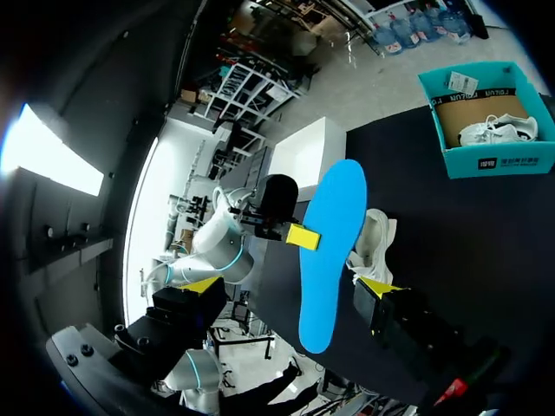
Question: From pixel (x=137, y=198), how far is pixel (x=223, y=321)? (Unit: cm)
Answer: 369cm

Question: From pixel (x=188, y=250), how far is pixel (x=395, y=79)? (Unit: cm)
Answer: 506cm

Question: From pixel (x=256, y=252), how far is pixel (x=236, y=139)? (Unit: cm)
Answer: 291cm

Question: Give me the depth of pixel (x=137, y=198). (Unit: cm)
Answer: 337cm

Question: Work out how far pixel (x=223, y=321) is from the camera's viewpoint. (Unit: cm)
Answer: 208cm

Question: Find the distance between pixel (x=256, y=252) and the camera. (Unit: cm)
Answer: 112cm

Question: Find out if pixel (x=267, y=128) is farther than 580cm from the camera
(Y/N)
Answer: N

